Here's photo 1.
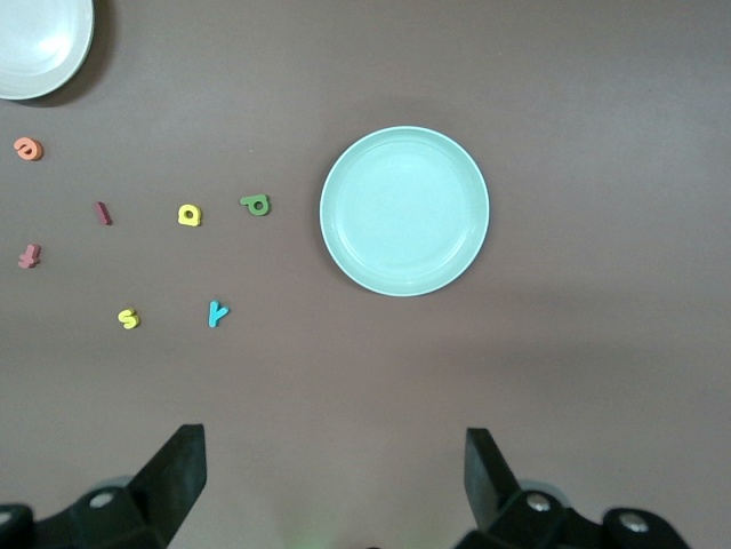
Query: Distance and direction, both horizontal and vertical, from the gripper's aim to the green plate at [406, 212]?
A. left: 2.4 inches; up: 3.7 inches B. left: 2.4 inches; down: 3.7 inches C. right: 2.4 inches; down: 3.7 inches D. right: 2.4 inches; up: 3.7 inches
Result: D.
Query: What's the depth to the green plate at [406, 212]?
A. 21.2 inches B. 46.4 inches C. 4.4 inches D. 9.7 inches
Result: A.
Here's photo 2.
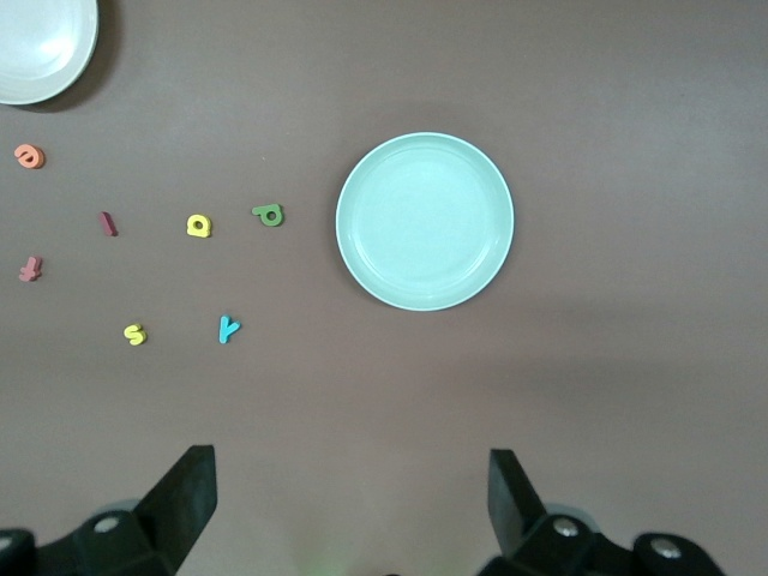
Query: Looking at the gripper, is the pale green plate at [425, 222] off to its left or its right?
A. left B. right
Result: B.
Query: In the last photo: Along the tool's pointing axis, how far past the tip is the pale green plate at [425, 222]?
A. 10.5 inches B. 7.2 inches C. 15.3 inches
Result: C.
